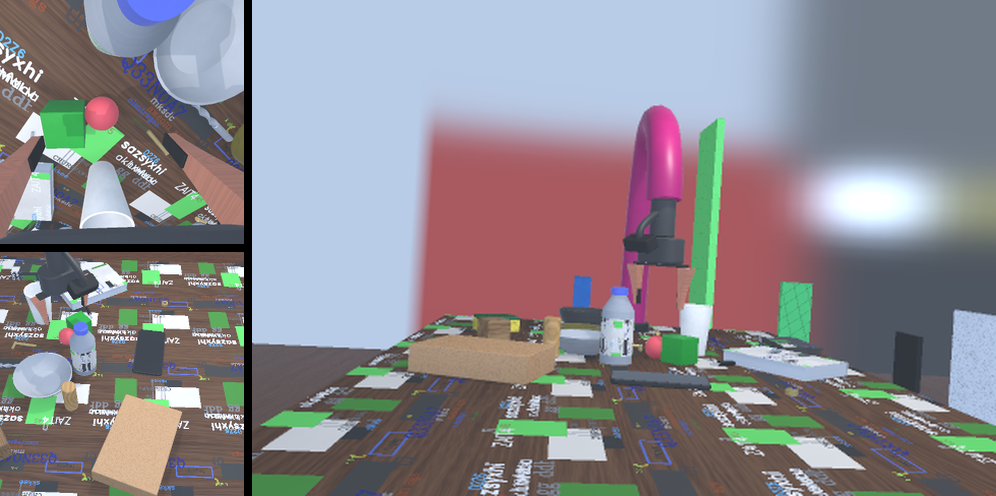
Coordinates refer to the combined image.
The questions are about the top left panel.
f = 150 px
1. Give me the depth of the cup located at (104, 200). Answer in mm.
Estimated at 169 millimetres.
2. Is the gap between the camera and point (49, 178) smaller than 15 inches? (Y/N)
Y
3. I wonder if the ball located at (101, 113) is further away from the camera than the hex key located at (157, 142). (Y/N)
N
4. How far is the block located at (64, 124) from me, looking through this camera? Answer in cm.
That's 16 centimetres.
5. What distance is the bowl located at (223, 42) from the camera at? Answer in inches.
8 inches, roughly.
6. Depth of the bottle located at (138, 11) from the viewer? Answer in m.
It's 0.06 metres away.
